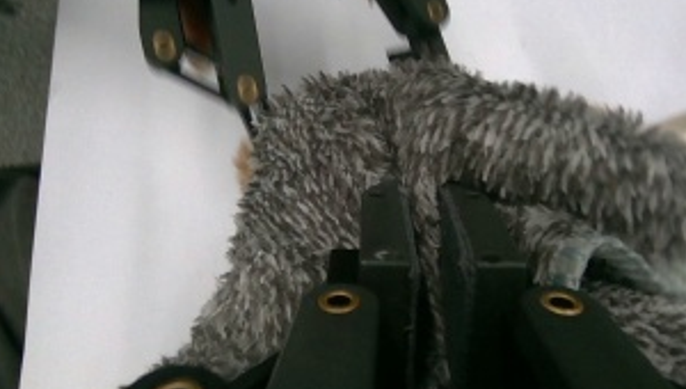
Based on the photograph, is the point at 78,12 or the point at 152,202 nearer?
the point at 152,202

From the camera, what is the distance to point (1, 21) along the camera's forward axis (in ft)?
3.73

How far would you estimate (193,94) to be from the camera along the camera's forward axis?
0.25 metres

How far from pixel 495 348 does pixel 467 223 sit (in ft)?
0.07

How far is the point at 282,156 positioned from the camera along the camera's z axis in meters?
0.11

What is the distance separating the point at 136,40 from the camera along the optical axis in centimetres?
26.6

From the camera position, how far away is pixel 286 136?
116mm

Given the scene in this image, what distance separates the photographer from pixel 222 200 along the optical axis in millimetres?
229

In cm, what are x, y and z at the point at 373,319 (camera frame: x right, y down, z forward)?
(0.4, 1.6, 6.6)

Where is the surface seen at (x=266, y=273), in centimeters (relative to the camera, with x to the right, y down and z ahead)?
(-1.4, 1.5, 9.5)

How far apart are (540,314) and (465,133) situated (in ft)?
0.15

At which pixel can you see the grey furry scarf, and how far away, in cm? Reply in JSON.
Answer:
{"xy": [527, 152], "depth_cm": 9.4}

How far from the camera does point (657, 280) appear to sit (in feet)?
0.29

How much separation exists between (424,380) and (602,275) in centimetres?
3.8

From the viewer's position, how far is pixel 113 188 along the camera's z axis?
22.8 cm

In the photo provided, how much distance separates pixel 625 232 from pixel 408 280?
4.6cm

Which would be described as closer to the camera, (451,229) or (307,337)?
(307,337)

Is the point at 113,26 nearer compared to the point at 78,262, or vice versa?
the point at 78,262
